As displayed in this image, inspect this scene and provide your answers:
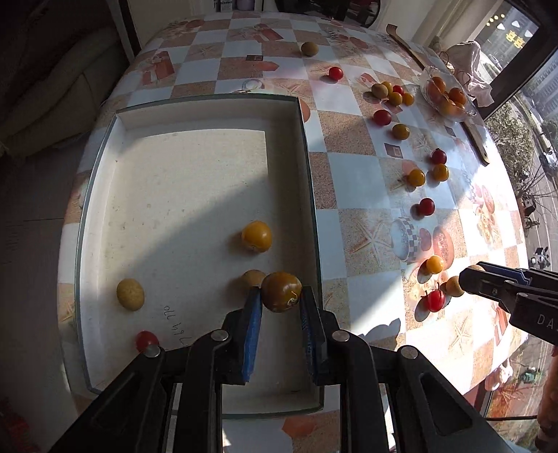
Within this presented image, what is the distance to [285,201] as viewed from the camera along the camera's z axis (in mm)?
208

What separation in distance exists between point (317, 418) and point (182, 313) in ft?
0.528

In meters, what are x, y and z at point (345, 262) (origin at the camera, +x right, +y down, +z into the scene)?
(0.061, 0.033, 0.200)

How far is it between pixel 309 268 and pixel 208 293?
0.284 ft

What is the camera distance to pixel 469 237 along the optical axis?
0.744 ft

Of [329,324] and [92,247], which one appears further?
[92,247]

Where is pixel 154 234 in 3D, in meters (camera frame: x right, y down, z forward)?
(-0.114, 0.006, 0.183)

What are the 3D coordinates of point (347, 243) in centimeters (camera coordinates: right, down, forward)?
(6.5, 1.6, 20.6)

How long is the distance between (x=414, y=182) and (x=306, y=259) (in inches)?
6.45

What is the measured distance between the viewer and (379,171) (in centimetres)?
23.4

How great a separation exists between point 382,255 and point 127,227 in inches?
9.98

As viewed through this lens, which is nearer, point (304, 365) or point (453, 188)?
point (304, 365)

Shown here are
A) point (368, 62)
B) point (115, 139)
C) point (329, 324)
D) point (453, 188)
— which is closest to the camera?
point (329, 324)

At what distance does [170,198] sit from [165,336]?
12.7 cm

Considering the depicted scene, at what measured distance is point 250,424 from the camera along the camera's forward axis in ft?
0.474

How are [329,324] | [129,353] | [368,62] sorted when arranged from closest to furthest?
[329,324], [129,353], [368,62]

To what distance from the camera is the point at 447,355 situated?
179mm

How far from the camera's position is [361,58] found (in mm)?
309

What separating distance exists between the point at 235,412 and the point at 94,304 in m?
0.163

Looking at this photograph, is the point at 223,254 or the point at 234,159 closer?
the point at 223,254

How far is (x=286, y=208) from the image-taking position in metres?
0.206

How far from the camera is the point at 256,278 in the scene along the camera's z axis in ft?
0.538

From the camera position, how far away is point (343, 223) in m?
0.211
